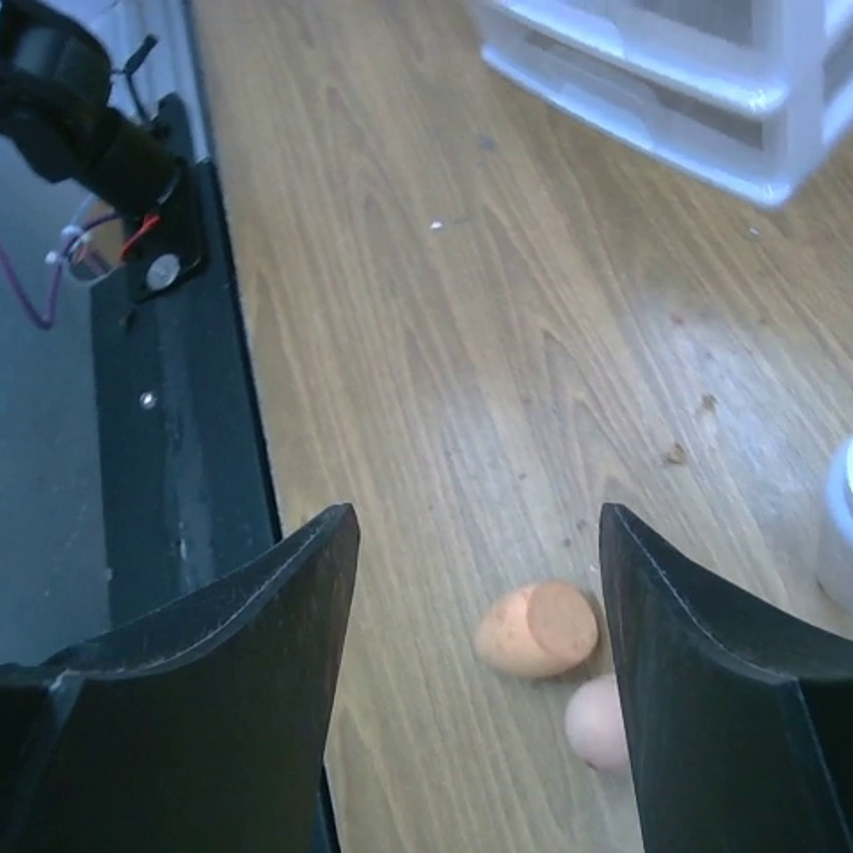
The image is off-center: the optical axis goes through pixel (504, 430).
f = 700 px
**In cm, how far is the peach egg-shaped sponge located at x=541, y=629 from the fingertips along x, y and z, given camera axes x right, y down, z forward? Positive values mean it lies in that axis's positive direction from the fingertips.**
[2.1, 6.3, 14.1]

